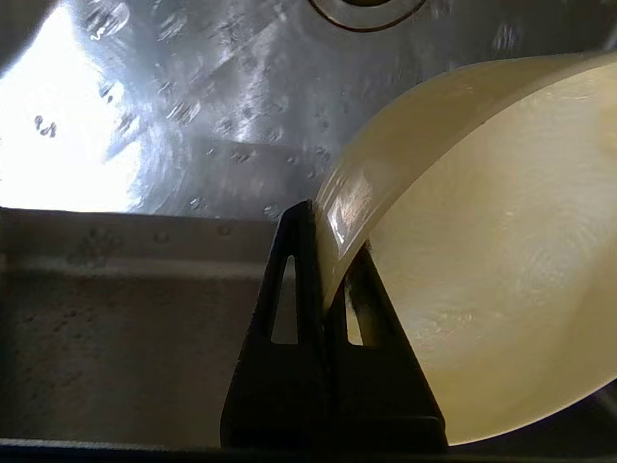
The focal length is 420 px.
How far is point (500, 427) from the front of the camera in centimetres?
15.1

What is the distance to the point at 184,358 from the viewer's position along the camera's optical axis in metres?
0.29

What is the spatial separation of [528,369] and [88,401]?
0.24 m

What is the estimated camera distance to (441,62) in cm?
34.5

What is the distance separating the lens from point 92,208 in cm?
30.9

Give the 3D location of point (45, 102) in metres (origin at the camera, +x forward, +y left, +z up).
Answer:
(0.270, 0.180, 0.089)

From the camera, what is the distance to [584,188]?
15.3 centimetres

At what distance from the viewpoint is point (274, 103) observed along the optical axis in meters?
0.32

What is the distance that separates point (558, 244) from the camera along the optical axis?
164 millimetres

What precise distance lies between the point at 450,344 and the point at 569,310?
45 mm

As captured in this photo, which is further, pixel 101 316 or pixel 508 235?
pixel 101 316

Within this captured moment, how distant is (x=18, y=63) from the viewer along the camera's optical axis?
0.26m

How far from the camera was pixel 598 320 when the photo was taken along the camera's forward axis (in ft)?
0.52

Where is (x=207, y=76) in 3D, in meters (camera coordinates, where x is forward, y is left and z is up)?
(0.295, 0.073, 0.111)

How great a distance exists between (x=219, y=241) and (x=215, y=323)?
0.07 metres

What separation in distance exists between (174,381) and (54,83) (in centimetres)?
21.8

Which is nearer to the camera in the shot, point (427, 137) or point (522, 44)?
point (427, 137)

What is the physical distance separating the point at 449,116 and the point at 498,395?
0.11m

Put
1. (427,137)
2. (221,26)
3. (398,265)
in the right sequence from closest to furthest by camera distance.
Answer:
(427,137)
(398,265)
(221,26)

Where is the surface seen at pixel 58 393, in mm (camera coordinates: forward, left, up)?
(244, 156, -101)

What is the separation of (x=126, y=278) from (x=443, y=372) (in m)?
0.26

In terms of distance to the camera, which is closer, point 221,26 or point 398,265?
point 398,265

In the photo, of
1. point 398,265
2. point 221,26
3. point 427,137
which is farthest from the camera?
point 221,26
